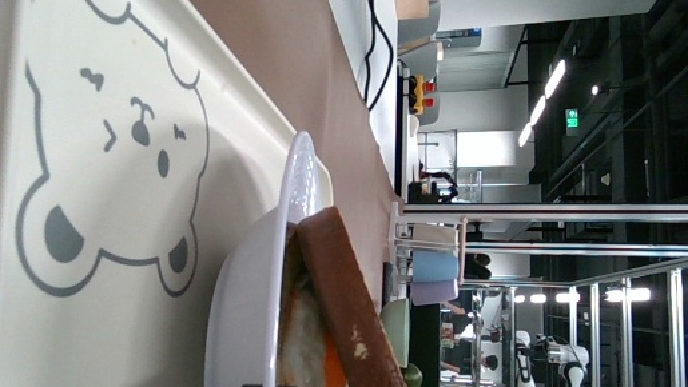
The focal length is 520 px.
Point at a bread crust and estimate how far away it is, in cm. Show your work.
Pixel: (357, 327)
Edge pixels: (330, 343), (382, 323)
Apparent span = √((382 - 330)² + (343 - 323)²) = 56 px
Real span ≈ 1.9 cm
Depth = focal length · real span / apparent span = 520 · 1.9 / 56 = 17.6 cm
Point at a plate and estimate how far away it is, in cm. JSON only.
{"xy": [250, 314], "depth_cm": 16.4}
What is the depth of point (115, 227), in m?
0.172
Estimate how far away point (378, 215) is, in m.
1.004
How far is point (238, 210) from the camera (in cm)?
28.0
